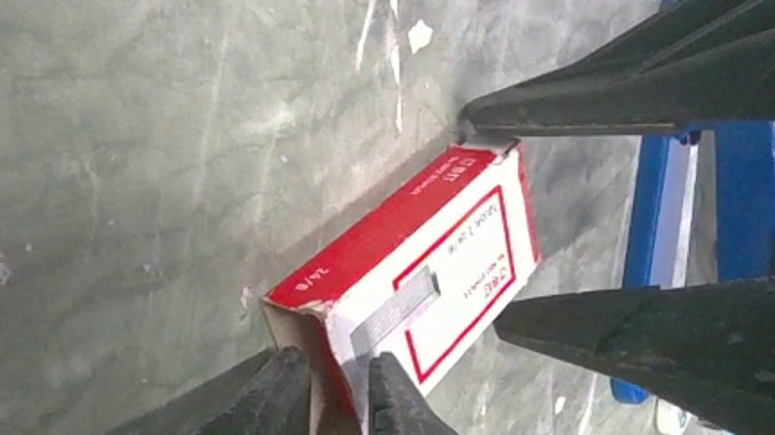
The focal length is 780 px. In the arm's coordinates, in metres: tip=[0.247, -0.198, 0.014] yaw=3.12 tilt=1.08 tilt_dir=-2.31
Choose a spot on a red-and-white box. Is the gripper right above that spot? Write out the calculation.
Red-and-white box: pixel (410, 283)
Spot straight below the gripper: (336, 365)
Offset right in the image ≈ 0.020 m
Offset up in the image ≈ 0.013 m
Image right, in the arm's axes = (cos(yaw), sin(yaw)) = (cos(3.12), sin(3.12)) = (-1.000, 0.022)
Image up, in the arm's axes = (-sin(yaw), cos(yaw)) = (-0.022, -1.000)
Move = offset right × image right + offset up × image up = 0.020 × (-1.000, 0.022) + 0.013 × (-0.022, -1.000) = (-0.020, -0.013) m
New position = tip + move = (0.247, -0.198) + (-0.020, -0.013) = (0.227, -0.211) m
Distance to move = √((-0.020)² + (-0.013)²) = 0.024 m
Lined up (within 0.02 m)? 0.024 ≥ 0.02, so no
